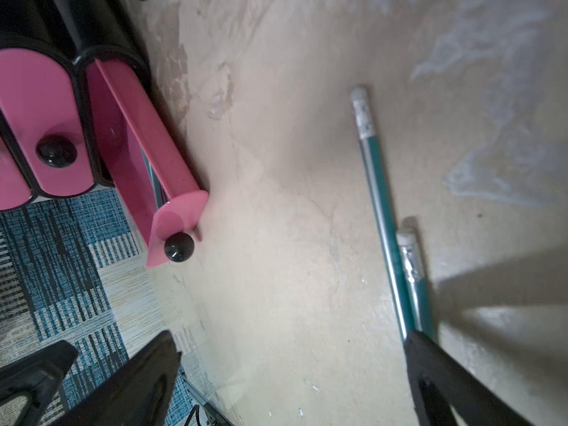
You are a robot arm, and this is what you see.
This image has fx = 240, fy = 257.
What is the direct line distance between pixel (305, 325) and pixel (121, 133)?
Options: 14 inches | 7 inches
14 inches
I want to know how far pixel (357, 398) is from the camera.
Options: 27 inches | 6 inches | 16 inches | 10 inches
6 inches
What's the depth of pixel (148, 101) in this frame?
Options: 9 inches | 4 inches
9 inches
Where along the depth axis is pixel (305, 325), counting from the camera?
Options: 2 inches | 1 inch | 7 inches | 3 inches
7 inches
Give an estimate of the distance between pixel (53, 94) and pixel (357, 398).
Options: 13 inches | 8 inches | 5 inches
13 inches
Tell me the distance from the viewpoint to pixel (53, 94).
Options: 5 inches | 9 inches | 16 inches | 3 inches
9 inches
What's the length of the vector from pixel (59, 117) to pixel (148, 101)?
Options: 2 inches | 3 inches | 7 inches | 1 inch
3 inches
